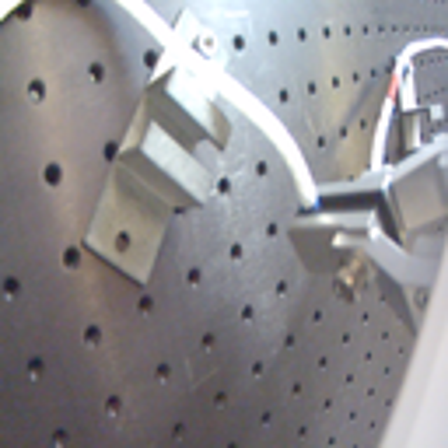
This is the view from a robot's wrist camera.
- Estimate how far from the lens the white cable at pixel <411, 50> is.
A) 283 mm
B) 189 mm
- A
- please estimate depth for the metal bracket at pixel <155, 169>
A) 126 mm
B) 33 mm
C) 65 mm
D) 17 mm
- A
